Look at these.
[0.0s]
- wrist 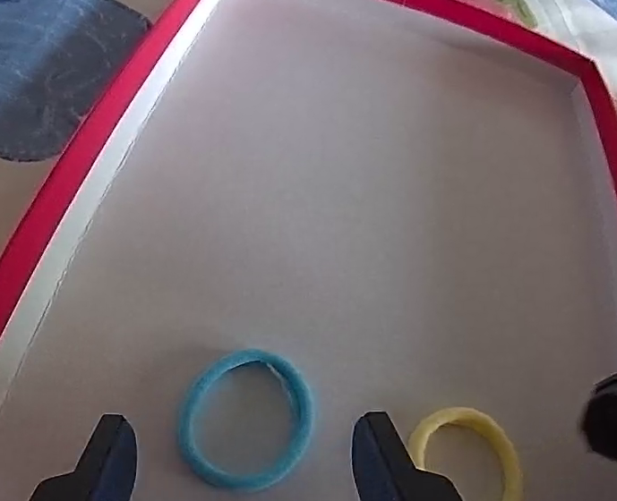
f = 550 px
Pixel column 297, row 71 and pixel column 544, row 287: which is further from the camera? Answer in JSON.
{"value": "pixel column 297, row 71"}
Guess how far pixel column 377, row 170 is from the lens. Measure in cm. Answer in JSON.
{"value_cm": 21.4}
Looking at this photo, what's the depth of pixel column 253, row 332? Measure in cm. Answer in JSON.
{"value_cm": 16.2}
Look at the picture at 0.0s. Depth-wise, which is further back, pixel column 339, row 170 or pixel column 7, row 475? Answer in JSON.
{"value": "pixel column 339, row 170"}
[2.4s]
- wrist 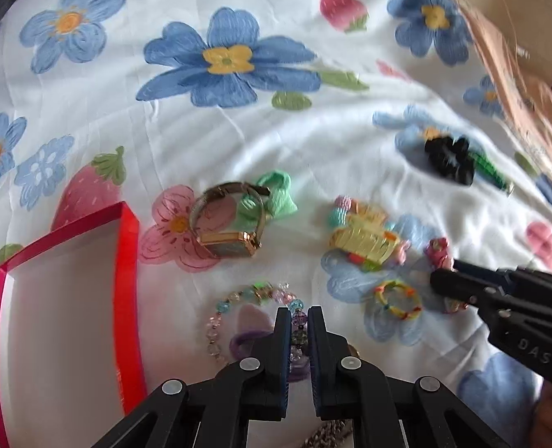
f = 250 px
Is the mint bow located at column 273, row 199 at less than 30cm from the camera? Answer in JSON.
{"value": true}
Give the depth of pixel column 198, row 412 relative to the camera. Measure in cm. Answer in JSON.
{"value_cm": 5.9}
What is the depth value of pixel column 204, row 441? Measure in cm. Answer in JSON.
{"value_cm": 4.2}
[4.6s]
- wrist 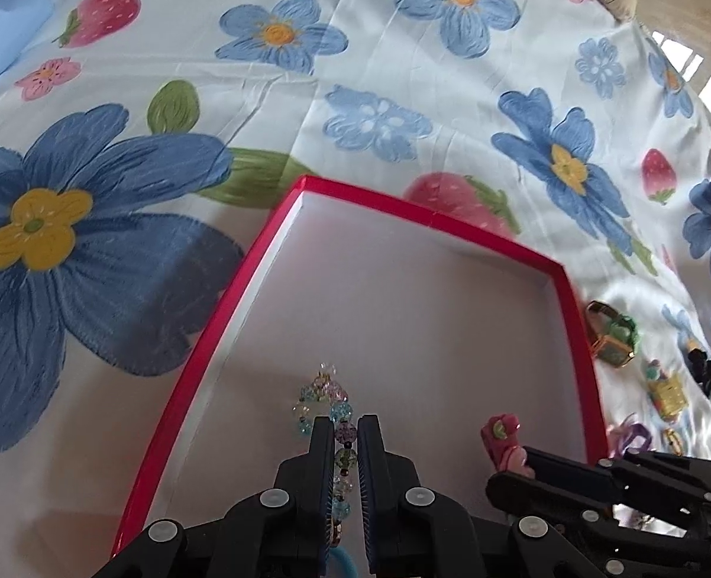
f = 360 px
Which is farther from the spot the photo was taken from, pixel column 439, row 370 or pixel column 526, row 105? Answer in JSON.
{"value": "pixel column 526, row 105"}
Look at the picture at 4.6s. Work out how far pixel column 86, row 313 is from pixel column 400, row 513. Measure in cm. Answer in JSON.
{"value_cm": 16.9}
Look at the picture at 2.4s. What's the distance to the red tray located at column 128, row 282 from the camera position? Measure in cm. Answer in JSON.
{"value_cm": 14.0}
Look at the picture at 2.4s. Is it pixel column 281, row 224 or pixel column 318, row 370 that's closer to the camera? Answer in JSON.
{"value": "pixel column 318, row 370"}
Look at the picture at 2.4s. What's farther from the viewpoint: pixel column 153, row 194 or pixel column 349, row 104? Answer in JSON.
{"value": "pixel column 349, row 104"}
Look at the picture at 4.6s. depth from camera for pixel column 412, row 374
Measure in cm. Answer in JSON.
{"value_cm": 18.9}
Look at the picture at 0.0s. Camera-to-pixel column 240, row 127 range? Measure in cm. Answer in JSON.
{"value_cm": 21.0}
